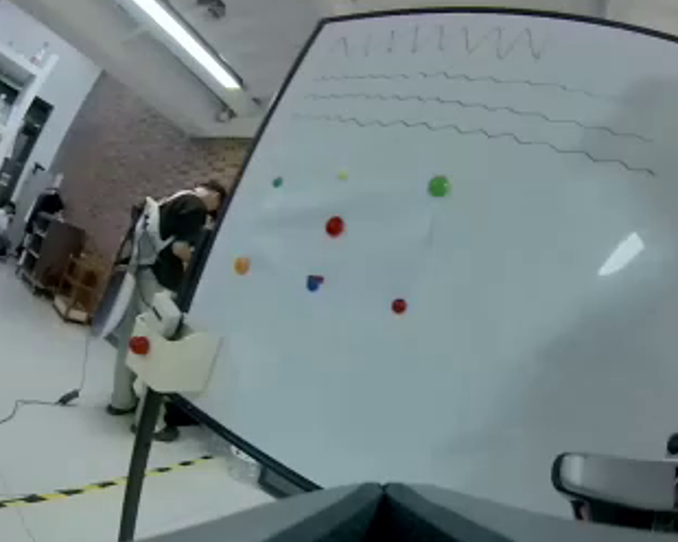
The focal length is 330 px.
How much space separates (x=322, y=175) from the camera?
22.50 inches

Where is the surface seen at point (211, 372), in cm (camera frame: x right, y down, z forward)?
(-23.2, 17.6, 56.3)

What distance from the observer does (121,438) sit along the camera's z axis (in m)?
1.747

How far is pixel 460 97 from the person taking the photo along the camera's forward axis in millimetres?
499

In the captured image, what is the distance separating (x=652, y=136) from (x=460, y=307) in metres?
0.380

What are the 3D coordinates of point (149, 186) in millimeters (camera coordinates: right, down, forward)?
(-2211, -1011, 3699)

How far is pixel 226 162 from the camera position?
330.8 centimetres

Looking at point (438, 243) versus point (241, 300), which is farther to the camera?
point (241, 300)

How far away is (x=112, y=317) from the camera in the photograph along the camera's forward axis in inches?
70.91

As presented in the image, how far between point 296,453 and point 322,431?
60 millimetres

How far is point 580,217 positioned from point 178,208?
7.142ft

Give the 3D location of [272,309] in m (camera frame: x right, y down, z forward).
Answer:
(-0.109, 0.061, 0.537)

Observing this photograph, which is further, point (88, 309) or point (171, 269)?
point (88, 309)

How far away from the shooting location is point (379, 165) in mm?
527

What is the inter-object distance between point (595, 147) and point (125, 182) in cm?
474.9

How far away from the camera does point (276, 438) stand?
0.474m

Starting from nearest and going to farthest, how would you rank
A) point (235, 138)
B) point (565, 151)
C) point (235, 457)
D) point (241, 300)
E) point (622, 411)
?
1. point (622, 411)
2. point (565, 151)
3. point (241, 300)
4. point (235, 457)
5. point (235, 138)

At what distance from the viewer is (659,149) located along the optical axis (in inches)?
12.93

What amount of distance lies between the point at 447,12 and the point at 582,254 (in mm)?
564

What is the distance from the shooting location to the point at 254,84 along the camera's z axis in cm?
305.7

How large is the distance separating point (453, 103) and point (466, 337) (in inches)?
14.94

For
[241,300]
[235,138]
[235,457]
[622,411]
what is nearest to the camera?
[622,411]

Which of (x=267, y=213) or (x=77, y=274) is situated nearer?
(x=267, y=213)
